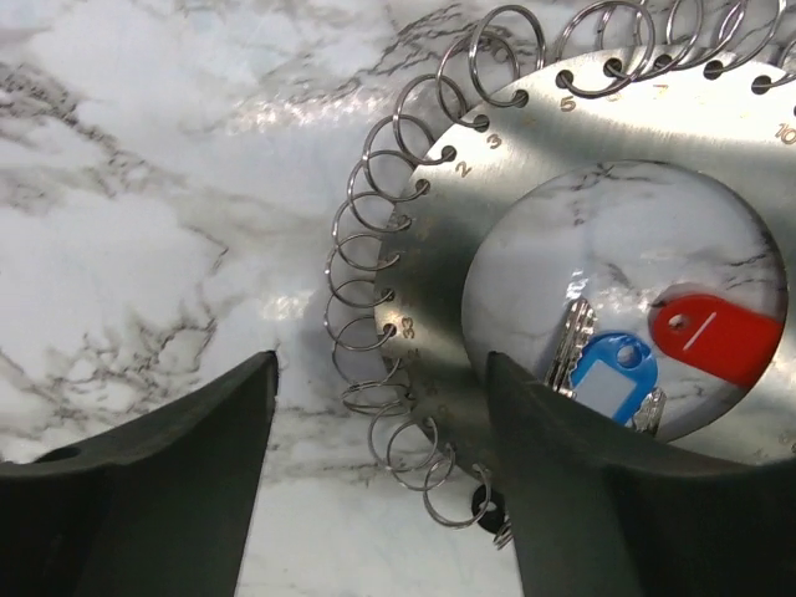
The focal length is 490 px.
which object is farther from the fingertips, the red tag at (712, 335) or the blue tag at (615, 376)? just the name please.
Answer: red tag
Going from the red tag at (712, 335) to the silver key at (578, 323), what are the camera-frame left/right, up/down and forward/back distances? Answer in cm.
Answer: left by 4, up by 0, forward by 1
